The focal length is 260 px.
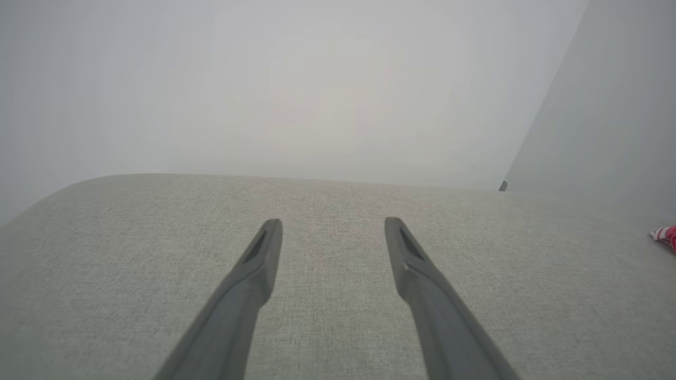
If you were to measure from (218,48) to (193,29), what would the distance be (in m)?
0.05

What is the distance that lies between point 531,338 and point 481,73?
1.692 feet

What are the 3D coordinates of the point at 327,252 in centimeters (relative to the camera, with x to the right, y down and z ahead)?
(-0.9, 6.6, 24.5)

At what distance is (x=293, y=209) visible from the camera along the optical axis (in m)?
0.30

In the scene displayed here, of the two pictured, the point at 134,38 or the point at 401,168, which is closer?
the point at 134,38

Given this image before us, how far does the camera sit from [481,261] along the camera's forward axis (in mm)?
253

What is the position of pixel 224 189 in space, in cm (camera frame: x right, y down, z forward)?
(-14.9, 0.9, 34.2)

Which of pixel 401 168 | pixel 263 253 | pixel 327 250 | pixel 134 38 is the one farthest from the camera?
pixel 401 168

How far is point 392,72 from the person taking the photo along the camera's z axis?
52.4cm

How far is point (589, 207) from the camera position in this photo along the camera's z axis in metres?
0.39

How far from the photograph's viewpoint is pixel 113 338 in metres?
0.17

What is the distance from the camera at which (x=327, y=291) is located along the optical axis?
209mm

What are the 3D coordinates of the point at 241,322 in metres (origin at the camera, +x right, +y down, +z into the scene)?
(-0.025, 0.036, 0.066)

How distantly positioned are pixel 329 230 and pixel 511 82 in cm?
54.3

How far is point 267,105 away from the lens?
0.54 m

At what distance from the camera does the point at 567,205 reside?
390 mm

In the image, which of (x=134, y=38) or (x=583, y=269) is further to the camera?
(x=134, y=38)

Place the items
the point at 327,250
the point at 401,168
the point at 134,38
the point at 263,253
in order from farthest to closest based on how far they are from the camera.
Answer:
1. the point at 401,168
2. the point at 134,38
3. the point at 327,250
4. the point at 263,253

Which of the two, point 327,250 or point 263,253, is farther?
point 327,250

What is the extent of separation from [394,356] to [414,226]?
0.15 metres

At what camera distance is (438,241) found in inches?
10.73

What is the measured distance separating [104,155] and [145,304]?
57.4 cm

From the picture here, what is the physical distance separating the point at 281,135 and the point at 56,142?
510 millimetres
